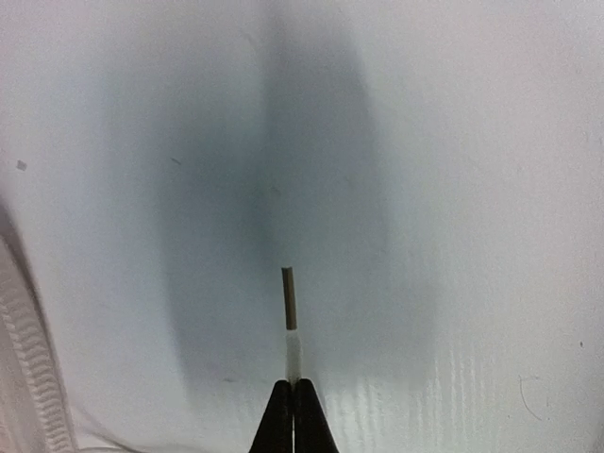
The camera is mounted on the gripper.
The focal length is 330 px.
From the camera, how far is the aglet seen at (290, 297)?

132mm.

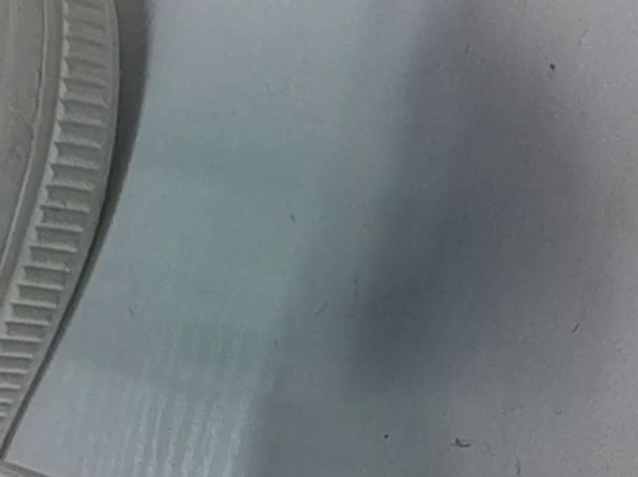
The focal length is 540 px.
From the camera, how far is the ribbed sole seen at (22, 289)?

116mm.

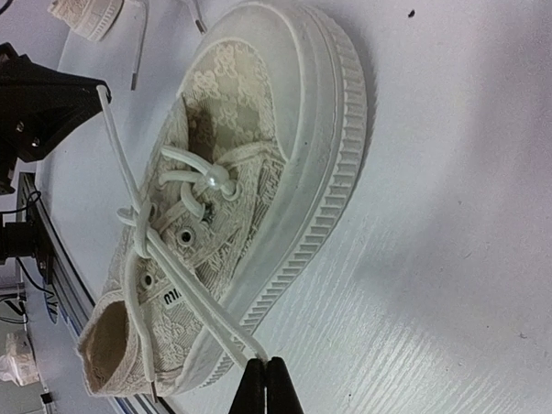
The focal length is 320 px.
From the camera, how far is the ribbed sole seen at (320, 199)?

132mm.

